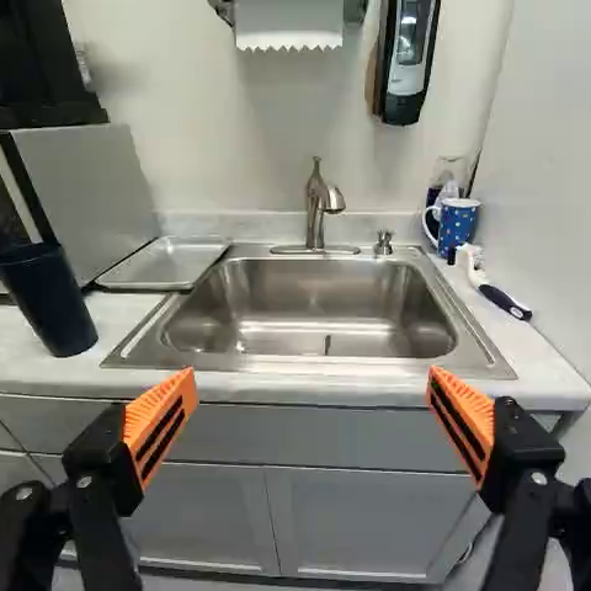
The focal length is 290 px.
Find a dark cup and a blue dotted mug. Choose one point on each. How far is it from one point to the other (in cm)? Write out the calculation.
Dark cup: pixel (33, 271), depth ≈ 37.4 cm
Blue dotted mug: pixel (458, 212), depth ≈ 67.1 cm
Difference in the image plane ≈ 72.1 cm
Depth difference = 67.1 − 37.4 = 29.7 cm
Distance = √(difference in the image plane² + depth difference²) = √(72.1² + 29.7²) = 78.0 cm
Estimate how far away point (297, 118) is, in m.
0.731
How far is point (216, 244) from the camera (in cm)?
84.0
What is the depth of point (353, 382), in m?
0.400
